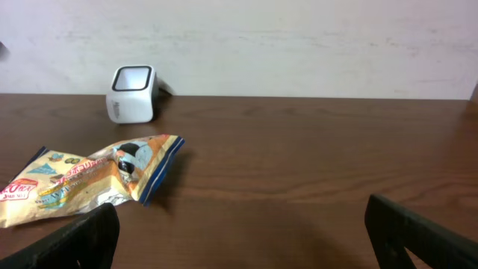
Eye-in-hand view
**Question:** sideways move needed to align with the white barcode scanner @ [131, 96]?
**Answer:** Left 8.1 in.

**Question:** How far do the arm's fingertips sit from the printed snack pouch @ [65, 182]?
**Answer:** 11.3 in.

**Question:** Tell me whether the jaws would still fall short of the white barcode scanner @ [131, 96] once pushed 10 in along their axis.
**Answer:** Yes.

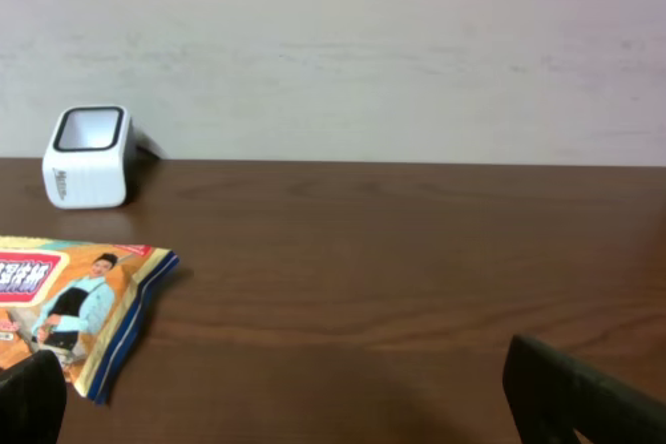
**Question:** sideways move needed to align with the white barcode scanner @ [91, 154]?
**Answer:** Left 8.0 in.

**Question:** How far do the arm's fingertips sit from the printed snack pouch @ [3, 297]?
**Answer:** 11.4 in.

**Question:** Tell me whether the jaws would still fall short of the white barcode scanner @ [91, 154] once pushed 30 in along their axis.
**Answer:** No.

